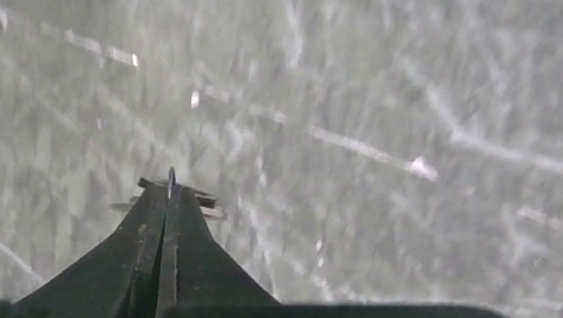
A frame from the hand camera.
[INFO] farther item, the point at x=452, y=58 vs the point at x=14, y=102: the point at x=452, y=58
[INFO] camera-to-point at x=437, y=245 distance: 0.435 metres
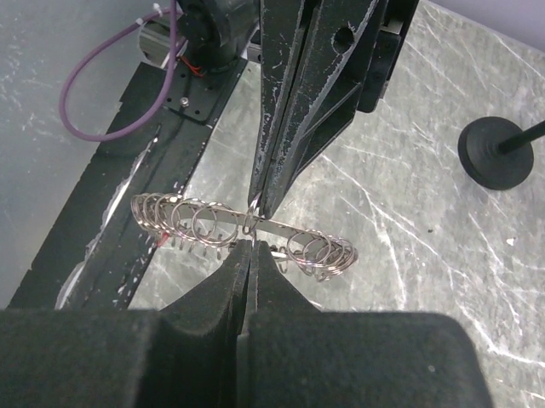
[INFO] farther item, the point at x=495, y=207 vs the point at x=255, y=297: the point at x=495, y=207
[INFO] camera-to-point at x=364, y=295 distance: 0.467 metres
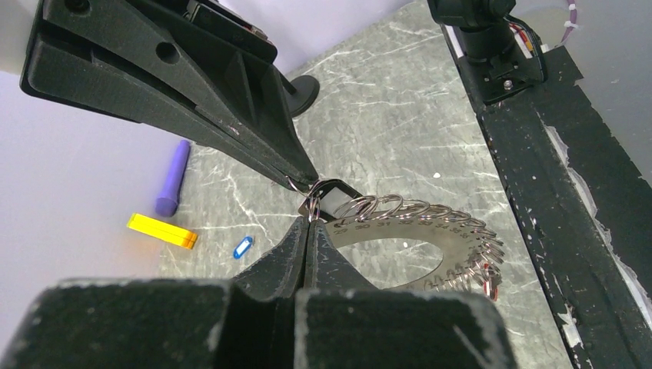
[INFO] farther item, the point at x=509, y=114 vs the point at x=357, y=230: the point at x=509, y=114
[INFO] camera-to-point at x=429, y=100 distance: 0.532 metres
